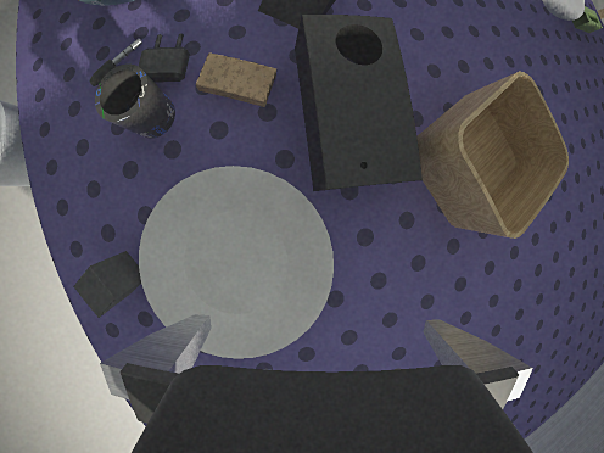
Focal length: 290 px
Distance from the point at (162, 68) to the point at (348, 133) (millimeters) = 147
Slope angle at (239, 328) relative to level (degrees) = 29
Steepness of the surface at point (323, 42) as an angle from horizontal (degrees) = 0
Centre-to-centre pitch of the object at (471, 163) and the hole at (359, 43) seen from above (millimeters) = 137
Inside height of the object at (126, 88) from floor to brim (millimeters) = 54
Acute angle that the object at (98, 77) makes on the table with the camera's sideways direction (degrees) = 38
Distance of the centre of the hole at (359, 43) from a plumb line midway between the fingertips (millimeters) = 164
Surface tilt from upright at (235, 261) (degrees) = 90
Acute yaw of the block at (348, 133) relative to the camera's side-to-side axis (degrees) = 83
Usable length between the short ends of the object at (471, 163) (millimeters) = 105
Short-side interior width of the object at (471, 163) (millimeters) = 86
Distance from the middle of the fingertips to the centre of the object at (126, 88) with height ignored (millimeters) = 169
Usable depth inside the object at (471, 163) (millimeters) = 66
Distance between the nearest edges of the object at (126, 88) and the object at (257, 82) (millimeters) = 22
